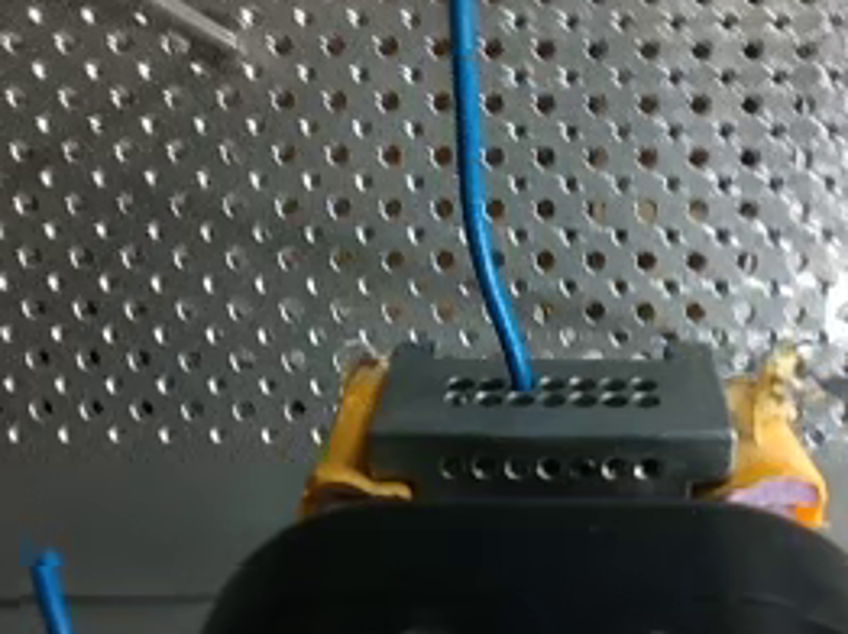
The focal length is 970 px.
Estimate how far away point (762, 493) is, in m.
0.11
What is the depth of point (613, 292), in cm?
38.5
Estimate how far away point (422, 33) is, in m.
0.37
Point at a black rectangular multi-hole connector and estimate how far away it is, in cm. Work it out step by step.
Position in the image: (619, 425)
Edge pixels: (373, 420), (726, 420)
Size in the image = 726 - 373 = 353 px
True size ≈ 4.1 cm
Depth = focal length · true size / size in the image = 970 · 4.1 / 353 = 11.3 cm
